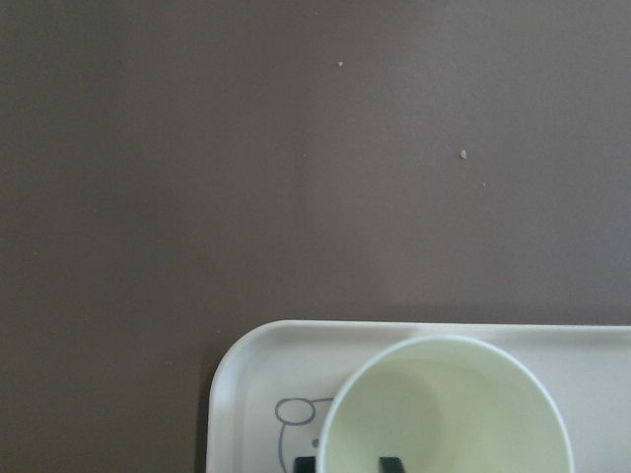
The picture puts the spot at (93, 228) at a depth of 0.217 metres.
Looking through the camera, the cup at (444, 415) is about 0.219 metres away.
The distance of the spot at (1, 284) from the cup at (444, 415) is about 0.214 metres.
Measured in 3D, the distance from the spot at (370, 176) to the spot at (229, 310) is 0.098 metres.
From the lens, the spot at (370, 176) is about 0.237 metres away.
